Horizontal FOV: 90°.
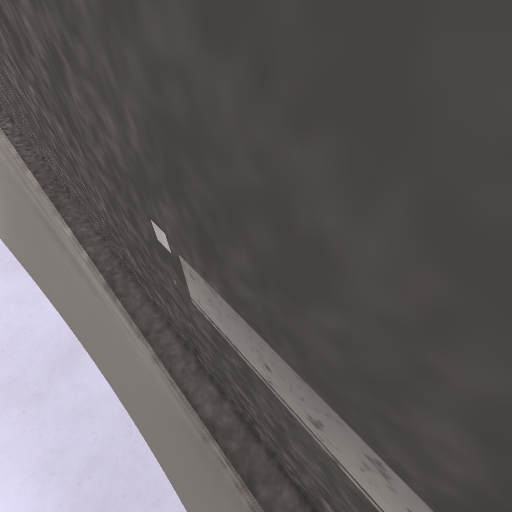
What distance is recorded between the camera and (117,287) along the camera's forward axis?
1647mm

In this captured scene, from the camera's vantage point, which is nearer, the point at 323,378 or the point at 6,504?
the point at 323,378

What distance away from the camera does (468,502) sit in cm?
24.5

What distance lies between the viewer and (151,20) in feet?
0.749

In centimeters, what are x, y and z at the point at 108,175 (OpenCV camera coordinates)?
(-40.0, -21.8, 68.5)

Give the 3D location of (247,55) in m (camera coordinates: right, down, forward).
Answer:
(-0.006, -0.137, 0.173)

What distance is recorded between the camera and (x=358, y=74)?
0.130 meters

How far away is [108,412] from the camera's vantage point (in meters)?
1.280

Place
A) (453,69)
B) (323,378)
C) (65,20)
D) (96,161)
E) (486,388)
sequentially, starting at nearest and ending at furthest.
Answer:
(453,69)
(486,388)
(323,378)
(65,20)
(96,161)

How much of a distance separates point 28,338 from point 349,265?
2.008m

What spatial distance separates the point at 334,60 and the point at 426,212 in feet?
0.315

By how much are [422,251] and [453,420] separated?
15.7cm

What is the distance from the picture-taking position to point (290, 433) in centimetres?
64.7

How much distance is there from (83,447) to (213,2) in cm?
166.6

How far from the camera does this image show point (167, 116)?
0.294m

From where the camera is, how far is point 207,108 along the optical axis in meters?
0.233

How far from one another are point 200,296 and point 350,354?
0.420 metres

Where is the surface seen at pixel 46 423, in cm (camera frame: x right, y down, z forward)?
(-102.9, 82.2, 124.0)

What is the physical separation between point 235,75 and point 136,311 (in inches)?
62.87

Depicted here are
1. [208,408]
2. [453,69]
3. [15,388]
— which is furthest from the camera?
[15,388]

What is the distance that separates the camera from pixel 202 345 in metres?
0.990

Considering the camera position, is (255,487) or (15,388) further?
(15,388)

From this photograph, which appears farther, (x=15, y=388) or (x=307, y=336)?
(x=15, y=388)
